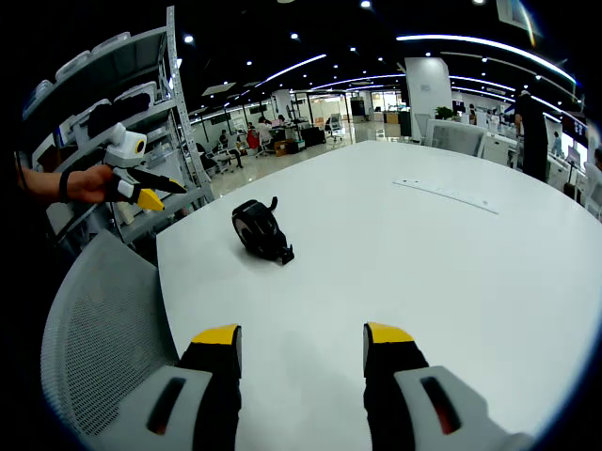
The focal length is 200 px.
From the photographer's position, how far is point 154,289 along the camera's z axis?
0.999 ft

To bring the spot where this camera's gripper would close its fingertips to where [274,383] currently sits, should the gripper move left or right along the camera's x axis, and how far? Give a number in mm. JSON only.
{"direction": "left", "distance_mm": 33}

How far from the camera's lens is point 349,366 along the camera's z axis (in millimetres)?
155

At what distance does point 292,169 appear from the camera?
73.4 centimetres

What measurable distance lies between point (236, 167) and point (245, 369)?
5.07 m

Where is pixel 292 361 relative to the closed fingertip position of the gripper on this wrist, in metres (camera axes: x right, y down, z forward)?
(-0.016, 0.068, 0.044)

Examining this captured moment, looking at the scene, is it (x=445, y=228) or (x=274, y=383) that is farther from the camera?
(x=445, y=228)

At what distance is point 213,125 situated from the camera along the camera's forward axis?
5.07m

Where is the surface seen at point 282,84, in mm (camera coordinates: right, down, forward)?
(-704, -4845, 5120)

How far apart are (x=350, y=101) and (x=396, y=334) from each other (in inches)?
258.56

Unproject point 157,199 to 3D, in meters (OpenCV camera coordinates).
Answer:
(-0.226, -0.051, 0.242)

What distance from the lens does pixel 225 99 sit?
5012 millimetres

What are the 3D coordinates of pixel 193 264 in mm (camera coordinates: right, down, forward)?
(-214, 61, 338)

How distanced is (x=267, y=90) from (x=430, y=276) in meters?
7.14

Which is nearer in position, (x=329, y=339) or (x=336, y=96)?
(x=329, y=339)

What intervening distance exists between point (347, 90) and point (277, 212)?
666.5 cm

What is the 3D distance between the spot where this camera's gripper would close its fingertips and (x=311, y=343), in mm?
80

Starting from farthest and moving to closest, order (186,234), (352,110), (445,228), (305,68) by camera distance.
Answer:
1. (352,110)
2. (305,68)
3. (186,234)
4. (445,228)

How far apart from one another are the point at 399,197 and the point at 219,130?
6457mm

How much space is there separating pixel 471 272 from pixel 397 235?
0.14m

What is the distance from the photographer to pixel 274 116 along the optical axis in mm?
5539

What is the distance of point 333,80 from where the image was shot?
4997mm

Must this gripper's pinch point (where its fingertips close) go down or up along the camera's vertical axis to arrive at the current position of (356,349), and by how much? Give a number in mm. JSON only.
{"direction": "down", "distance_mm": 54}

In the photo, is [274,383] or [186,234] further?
[186,234]

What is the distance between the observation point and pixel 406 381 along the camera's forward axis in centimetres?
4.8

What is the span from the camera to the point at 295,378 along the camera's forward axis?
15.4 cm

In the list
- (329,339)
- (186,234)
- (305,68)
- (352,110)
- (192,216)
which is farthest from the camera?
(352,110)
